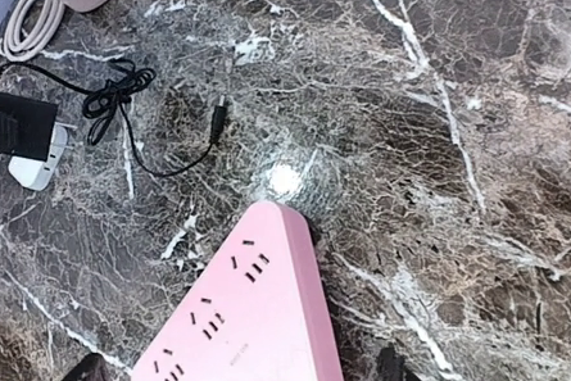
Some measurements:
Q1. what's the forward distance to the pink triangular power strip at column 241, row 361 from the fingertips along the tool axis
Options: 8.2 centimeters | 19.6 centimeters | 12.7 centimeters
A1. 8.2 centimeters

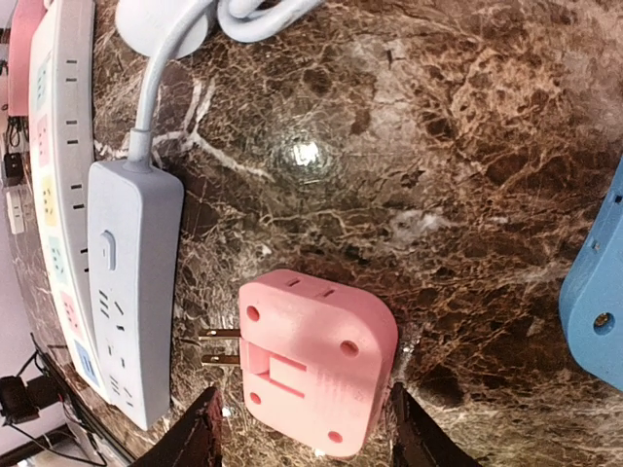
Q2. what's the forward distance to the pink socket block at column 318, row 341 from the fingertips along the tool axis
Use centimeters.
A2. 1.2 centimeters

